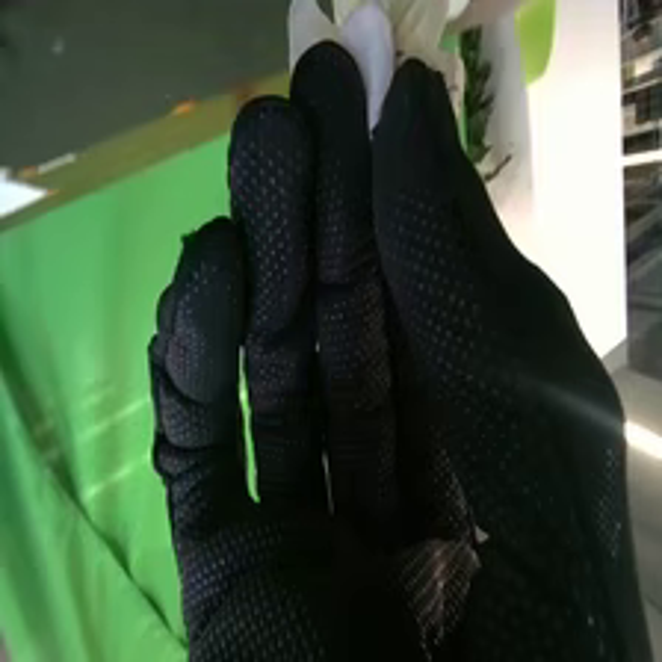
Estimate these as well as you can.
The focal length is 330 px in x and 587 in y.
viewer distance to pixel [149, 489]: 1.238 metres
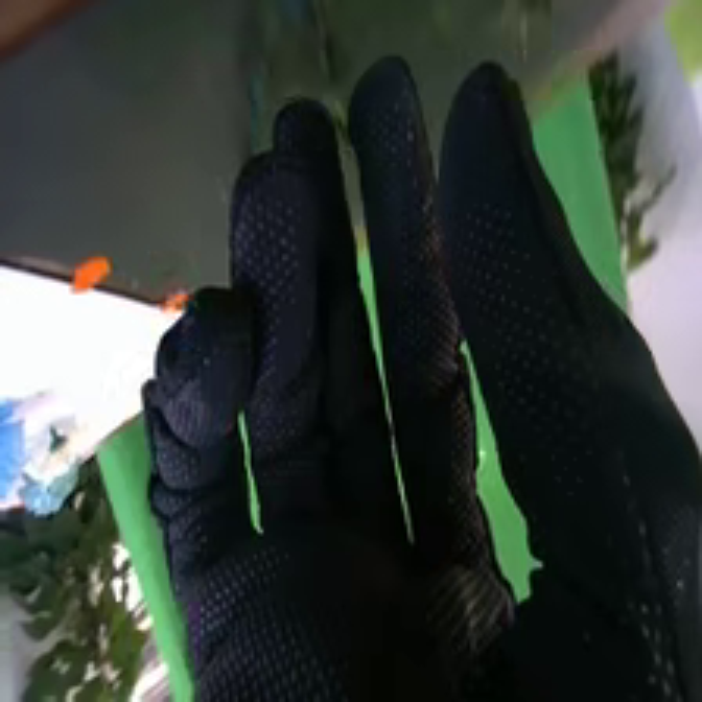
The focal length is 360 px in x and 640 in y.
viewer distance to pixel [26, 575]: 2.338 metres
